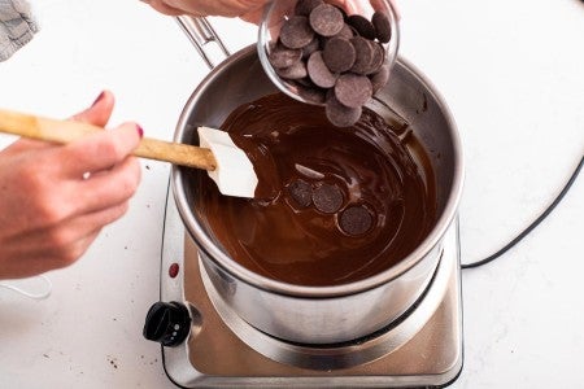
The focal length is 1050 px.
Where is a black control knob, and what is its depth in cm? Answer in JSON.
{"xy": [168, 323], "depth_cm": 71.4}
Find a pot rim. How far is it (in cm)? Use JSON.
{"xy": [317, 289], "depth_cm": 60.6}
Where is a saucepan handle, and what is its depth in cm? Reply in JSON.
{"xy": [203, 38], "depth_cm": 77.9}
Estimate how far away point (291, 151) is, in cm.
74.4
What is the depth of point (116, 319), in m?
0.78
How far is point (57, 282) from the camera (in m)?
0.79
